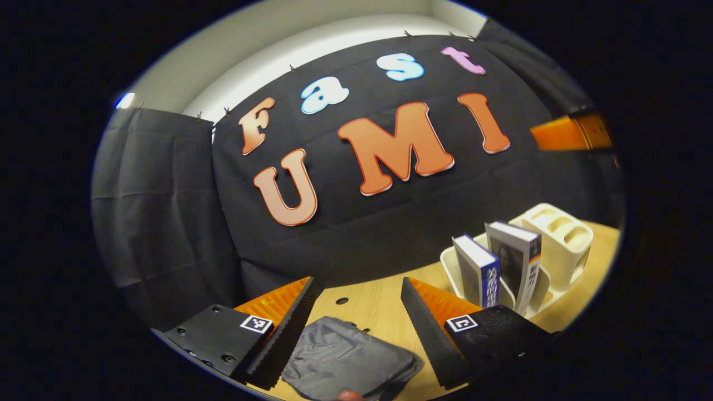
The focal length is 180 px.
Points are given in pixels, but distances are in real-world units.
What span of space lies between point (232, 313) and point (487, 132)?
82.9cm

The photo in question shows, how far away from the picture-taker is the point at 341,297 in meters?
0.662

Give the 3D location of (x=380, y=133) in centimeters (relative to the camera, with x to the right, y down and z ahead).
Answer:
(9.6, -30.1, 61.5)

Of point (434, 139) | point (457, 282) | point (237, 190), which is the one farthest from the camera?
point (237, 190)

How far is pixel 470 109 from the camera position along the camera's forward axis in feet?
1.649

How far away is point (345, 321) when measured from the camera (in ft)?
1.587

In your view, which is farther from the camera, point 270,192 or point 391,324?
point 270,192

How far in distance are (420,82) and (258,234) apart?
1094 mm

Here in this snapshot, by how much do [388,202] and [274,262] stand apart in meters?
0.637

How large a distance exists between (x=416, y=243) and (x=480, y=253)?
1.494ft

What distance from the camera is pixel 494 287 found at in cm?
18.7

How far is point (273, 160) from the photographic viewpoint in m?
0.710

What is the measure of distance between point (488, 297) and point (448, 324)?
9.18 inches

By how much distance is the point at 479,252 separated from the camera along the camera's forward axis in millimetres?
238

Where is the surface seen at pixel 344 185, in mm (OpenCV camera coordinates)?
(-40, -82, 673)

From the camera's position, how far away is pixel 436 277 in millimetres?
558

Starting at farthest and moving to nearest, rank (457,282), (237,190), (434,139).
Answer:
(237,190)
(434,139)
(457,282)

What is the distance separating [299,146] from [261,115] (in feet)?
1.137

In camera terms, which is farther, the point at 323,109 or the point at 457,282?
the point at 323,109

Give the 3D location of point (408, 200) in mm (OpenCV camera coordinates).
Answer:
(199, -19, 648)

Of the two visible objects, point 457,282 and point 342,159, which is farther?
point 342,159

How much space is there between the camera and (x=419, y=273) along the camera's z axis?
2.099 feet

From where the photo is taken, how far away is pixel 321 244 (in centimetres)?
73.2
